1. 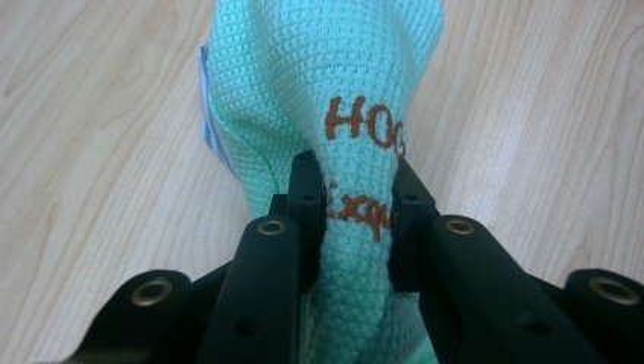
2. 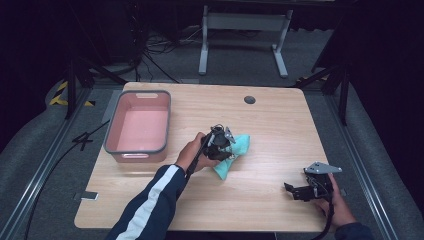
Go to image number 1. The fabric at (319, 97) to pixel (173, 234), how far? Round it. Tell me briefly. Best guess: 11cm.
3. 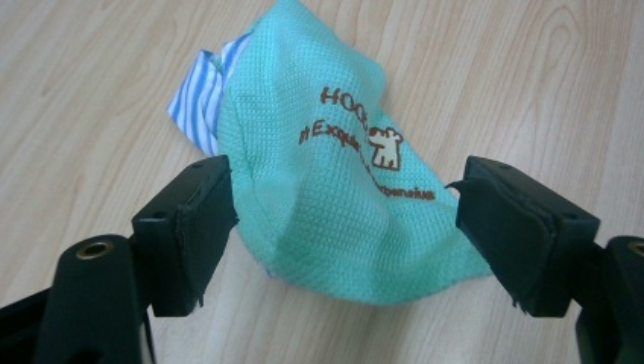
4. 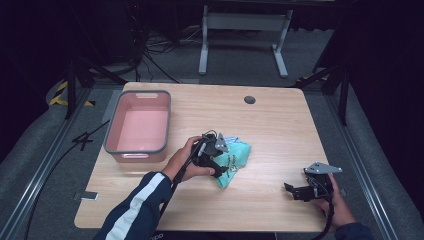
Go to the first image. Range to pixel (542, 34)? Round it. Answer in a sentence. It's about 17cm away.
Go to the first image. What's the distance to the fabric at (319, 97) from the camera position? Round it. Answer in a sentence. It's about 9cm away.
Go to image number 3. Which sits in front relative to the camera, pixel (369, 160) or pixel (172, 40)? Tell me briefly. Closer: pixel (369, 160)
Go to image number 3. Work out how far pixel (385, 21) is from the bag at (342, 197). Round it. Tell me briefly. Straight line: 13cm.
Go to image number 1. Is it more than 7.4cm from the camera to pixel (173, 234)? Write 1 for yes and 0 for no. 1
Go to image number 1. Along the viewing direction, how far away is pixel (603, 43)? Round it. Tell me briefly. Maybe 16cm.
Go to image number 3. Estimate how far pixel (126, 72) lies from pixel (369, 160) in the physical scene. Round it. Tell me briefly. About 18cm, straight-line.
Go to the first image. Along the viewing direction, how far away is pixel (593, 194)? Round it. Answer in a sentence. Pixel (593, 194) sits about 15cm away.
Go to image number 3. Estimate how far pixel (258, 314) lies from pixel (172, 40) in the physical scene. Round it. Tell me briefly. Around 19cm, point to point.
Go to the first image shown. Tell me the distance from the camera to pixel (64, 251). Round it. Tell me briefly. Close to 16cm.
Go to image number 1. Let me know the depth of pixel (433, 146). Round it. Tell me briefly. Approximately 16cm.
